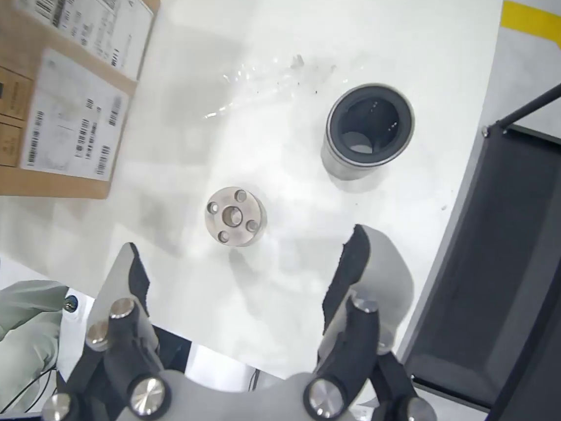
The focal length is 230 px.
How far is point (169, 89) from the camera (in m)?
0.25
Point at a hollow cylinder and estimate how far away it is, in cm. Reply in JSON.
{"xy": [367, 130], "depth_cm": 18.1}
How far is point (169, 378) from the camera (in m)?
0.06
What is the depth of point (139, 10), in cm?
21.9
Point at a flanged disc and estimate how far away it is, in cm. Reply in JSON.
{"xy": [235, 216], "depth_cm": 23.3}
